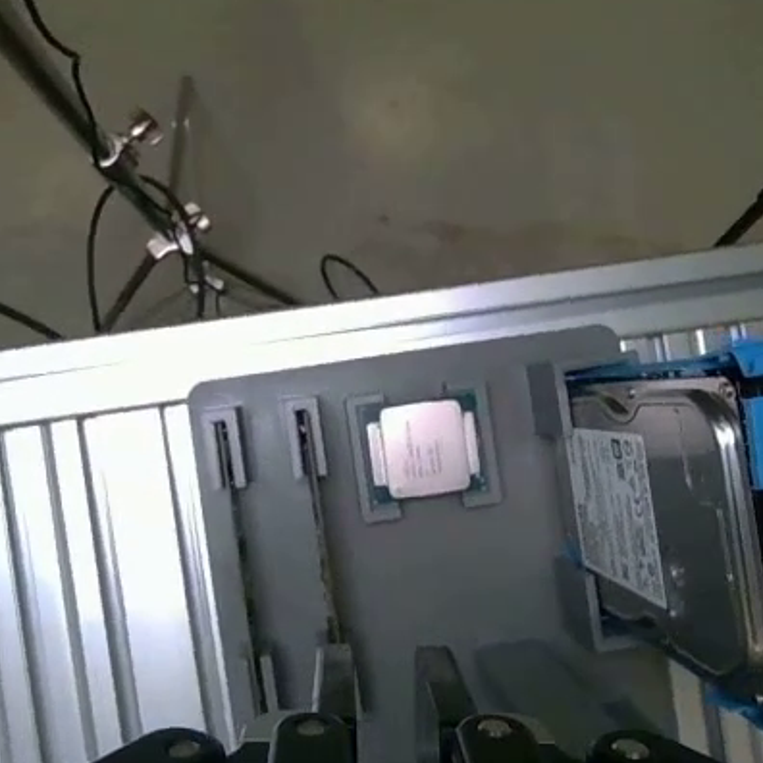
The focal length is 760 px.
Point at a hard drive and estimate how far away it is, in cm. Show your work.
Pixel: (667, 526)
Edges: (667, 378), (719, 687)
Apparent span = sqrt((719 - 667)**2 + (687 - 378)**2) = 313 px
Actual span ~ 9.9 cm
Distance = focal length * actual span / apparent span = 760 * 9.9 / 313 = 24.0 cm
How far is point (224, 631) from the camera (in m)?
0.35
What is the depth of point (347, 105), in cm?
123.6
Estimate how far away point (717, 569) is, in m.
0.23
